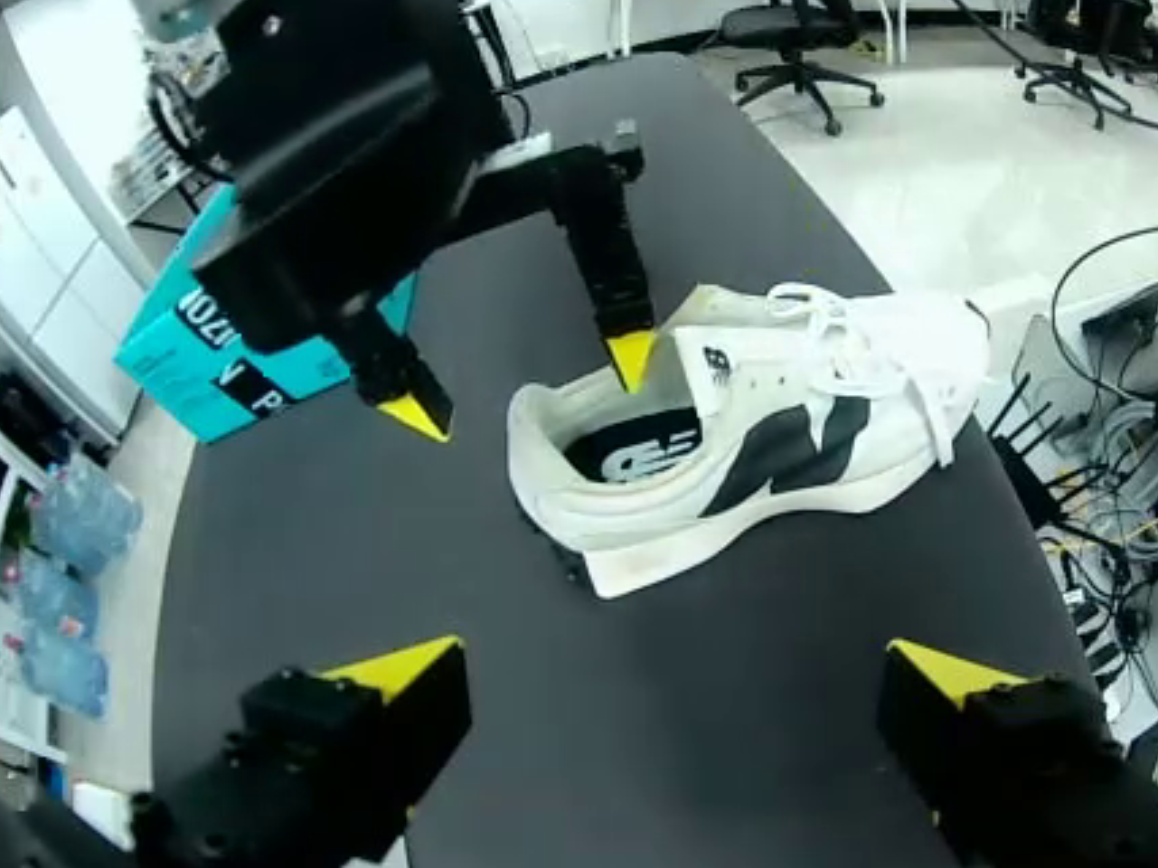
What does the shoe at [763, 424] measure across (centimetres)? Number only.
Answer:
13.0
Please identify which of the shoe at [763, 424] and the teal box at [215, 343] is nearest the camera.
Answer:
shoe
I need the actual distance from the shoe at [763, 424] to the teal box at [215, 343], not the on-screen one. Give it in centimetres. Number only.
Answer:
46.4
